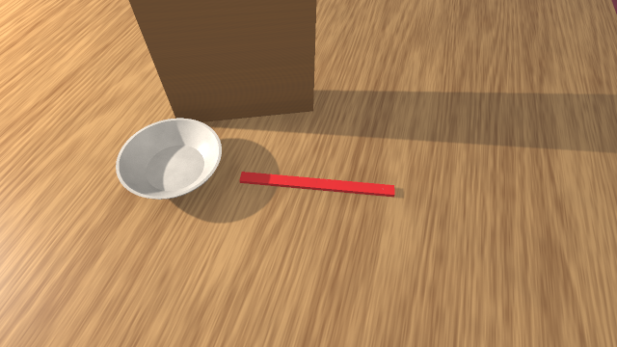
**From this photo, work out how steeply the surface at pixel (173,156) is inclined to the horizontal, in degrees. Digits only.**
0

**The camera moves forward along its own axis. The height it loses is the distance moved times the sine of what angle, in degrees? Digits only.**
54

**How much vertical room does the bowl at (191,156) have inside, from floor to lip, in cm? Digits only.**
2.0

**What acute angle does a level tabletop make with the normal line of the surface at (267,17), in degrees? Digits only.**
0

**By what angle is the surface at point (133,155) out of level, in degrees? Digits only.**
46

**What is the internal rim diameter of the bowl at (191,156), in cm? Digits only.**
9.9

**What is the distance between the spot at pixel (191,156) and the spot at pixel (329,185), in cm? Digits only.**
15.3

